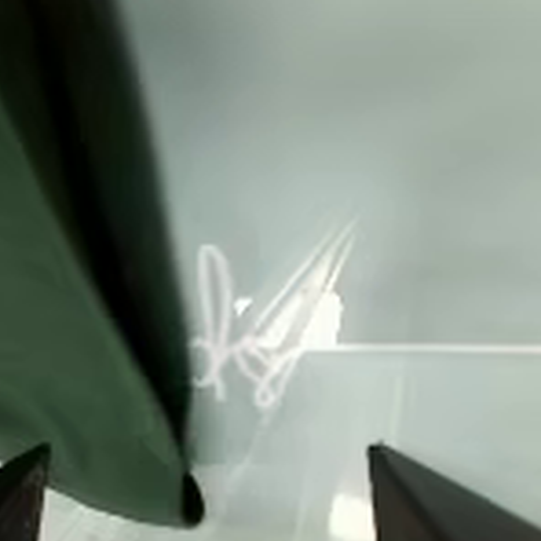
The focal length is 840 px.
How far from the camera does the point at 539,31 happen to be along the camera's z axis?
5.32 inches

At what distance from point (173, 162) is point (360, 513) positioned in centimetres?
11.1

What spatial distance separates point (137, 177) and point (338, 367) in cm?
6.5

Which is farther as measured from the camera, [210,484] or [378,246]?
[210,484]

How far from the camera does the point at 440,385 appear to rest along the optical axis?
18.8 cm

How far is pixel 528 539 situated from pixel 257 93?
0.094 meters

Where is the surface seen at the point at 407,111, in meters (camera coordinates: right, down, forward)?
(0.024, -0.028, 0.152)

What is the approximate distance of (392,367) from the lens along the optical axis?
0.191 metres

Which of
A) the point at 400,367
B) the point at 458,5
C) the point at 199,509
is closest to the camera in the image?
the point at 458,5

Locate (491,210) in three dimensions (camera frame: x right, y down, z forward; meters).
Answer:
(0.040, -0.011, 0.157)

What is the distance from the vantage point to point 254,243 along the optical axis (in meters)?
0.187

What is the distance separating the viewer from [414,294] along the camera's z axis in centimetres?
17.6

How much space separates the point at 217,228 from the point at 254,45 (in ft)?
0.150

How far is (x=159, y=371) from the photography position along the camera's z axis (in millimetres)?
231

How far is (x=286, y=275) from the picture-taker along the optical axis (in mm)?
189

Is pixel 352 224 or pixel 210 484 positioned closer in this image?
pixel 352 224

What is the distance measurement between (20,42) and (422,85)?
0.289 feet

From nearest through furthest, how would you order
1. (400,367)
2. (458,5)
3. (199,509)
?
(458,5)
(400,367)
(199,509)

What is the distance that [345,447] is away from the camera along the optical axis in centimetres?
21.5

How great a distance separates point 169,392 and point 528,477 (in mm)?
97

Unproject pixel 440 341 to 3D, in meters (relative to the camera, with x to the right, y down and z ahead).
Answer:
(0.036, 0.015, 0.180)

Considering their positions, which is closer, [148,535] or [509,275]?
[509,275]

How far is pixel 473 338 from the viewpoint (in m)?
0.176
